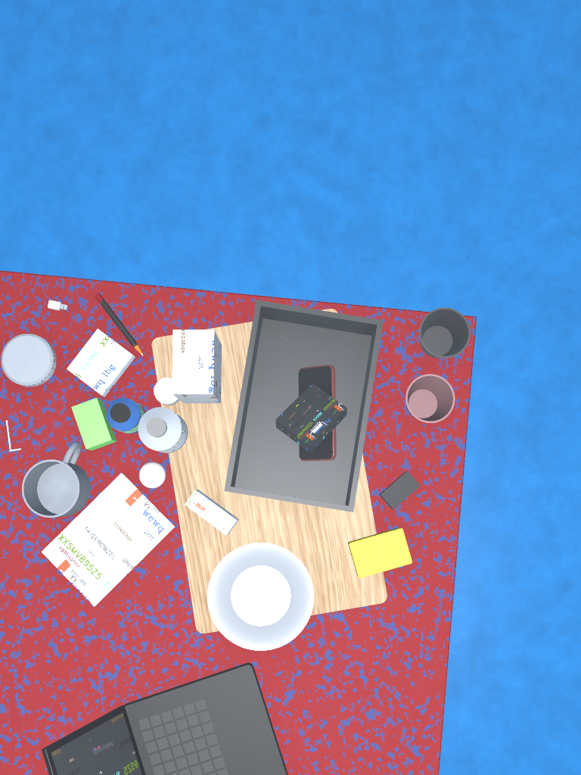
I'd like to know the distance between the can at pixel (28, 360) and the sponge at pixel (380, 552).
Best guess: 0.65 meters.

Which of these two is further from the camera: the bottle at pixel (125, 415), the spot at (137, 101)?
Probably the spot at (137, 101).

Looking at this photo, what's the depth of the can at pixel (28, 360)?
Around 1.79 meters.

Which object lies further away from the lens, the book at pixel (107, 539) or the spot at (135, 97)?
That would be the spot at (135, 97).

